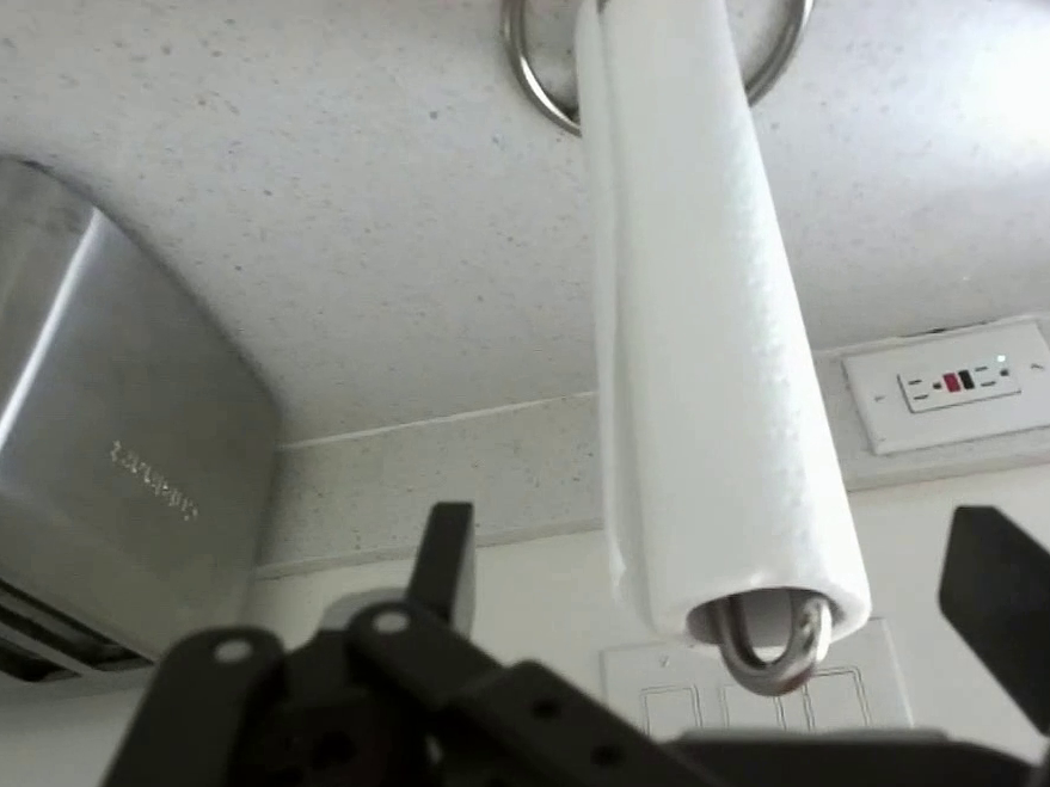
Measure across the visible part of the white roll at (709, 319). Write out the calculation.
Physical span ≈ 6.4 cm
Edge pixels: (597, 347), (796, 298)
Span in the image = √((796 − 597)² + (347 − 298)²) = 205 px
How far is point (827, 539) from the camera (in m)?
0.225
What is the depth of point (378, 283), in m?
0.539
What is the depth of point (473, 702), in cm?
9.1
